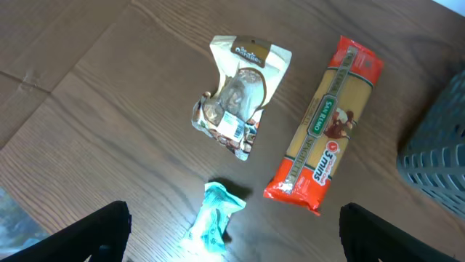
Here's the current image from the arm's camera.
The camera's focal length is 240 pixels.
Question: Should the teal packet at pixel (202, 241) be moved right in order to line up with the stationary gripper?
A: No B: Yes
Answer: B: Yes

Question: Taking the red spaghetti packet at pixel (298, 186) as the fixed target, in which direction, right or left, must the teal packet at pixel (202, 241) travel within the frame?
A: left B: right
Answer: B: right

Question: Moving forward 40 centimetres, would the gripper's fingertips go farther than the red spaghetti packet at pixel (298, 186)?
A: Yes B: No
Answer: A: Yes

